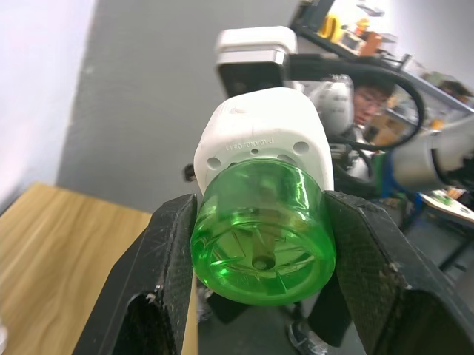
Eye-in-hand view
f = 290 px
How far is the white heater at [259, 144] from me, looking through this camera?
roughly 10.5 cm

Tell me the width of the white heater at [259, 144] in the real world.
roughly 3.9 cm

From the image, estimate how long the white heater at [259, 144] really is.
roughly 8.4 cm

